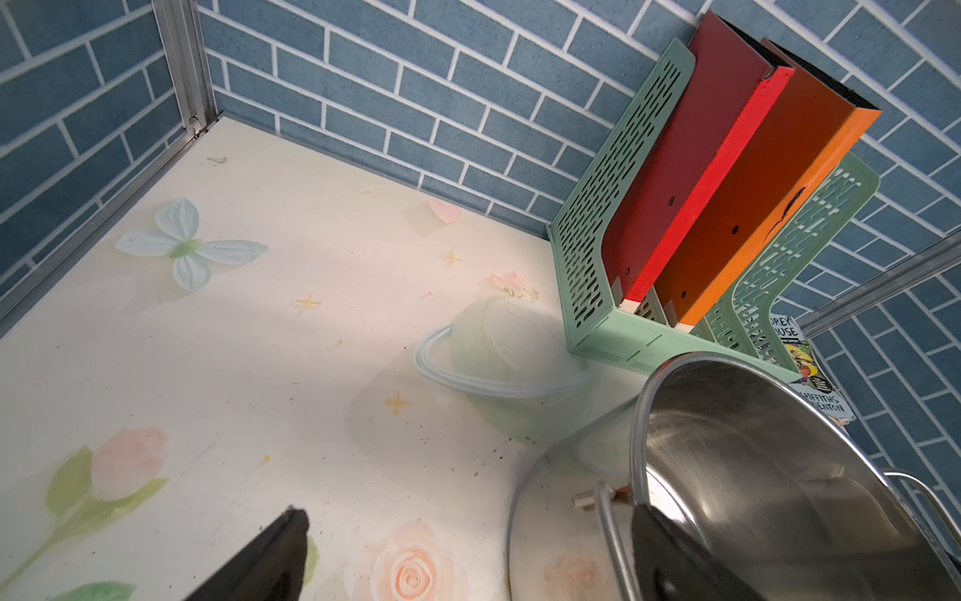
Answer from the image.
Sideways adjustment for the red folder at (742, 76)?
a: left: 21.6 centimetres b: right: 21.6 centimetres
Answer:
b
To grab the orange folder at (819, 117), do I steer left or right?
a: right b: left
Answer:
a
Along the gripper's forward direction, how far do the fingertips have left to the orange folder at (819, 117)?
a: 37.9 centimetres b: 56.6 centimetres c: 17.0 centimetres d: 25.4 centimetres
Answer:
d
